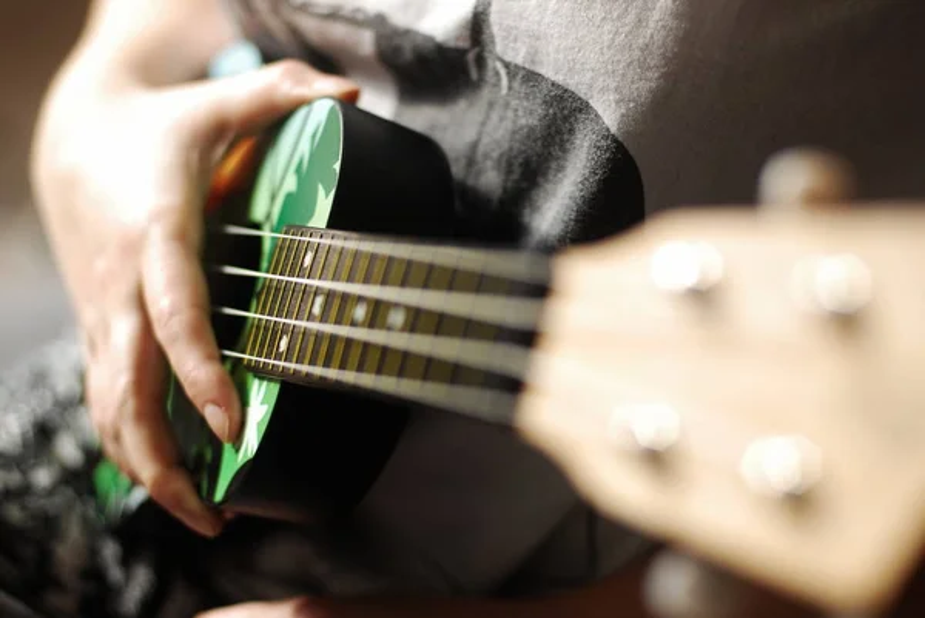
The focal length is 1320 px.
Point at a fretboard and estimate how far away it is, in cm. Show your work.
Position in the image: (398, 316)
Edges: (256, 310), (534, 325)
Apparent size = √((534 - 256)² + (325 - 310)²) = 278 px
Actual size ≈ 7.1 cm
Depth = focal length · actual size / apparent size = 1320 · 7.1 / 278 = 33.7 cm
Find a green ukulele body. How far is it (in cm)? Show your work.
Position in the image: (282, 416)
Edges: (248, 512), (356, 108)
Apparent size = √((356 - 248)² + (512 - 108)²) = 418 px
Actual size ≈ 13.1 cm
Depth = focal length · actual size / apparent size = 1320 · 13.1 / 418 = 41.4 cm
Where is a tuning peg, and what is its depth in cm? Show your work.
Position in the image: (805, 181)
Edges: (759, 182), (853, 179)
Apparent size = √((853 - 759)² + (182 - 179)²) = 94 px
Actual size ≈ 1.8 cm
Depth = focal length · actual size / apparent size = 1320 · 1.8 / 94 = 25.3 cm
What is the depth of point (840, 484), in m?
0.253
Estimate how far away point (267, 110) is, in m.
0.457
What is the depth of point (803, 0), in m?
0.348
